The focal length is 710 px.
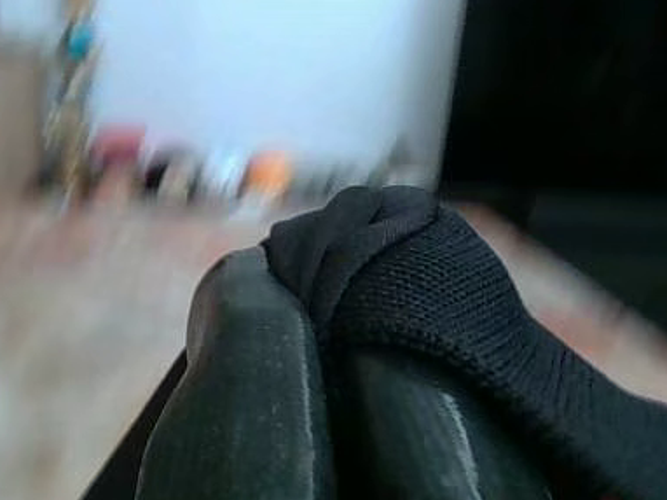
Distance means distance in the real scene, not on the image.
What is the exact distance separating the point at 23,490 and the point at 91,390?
0.389 ft

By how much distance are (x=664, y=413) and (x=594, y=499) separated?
1.5 cm

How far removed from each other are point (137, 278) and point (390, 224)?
27.71 inches

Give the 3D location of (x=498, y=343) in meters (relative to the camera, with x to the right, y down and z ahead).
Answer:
(0.016, 0.009, 0.072)

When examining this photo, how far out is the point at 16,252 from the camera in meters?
0.801

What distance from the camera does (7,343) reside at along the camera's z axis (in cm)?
56.1

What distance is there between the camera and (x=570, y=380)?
0.075 m

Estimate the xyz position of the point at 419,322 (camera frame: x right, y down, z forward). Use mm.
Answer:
(8, 7, 71)

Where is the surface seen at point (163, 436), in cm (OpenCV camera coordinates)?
(-1.6, 1.7, 6.4)

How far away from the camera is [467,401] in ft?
0.223

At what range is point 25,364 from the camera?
53.1 cm

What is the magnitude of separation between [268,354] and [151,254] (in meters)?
0.794

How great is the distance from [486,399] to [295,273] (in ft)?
0.087

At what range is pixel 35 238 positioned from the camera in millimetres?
848

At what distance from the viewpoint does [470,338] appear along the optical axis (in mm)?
71

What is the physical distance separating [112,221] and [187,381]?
929mm

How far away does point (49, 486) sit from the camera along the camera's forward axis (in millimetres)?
395

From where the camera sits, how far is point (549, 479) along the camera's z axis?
0.070 metres
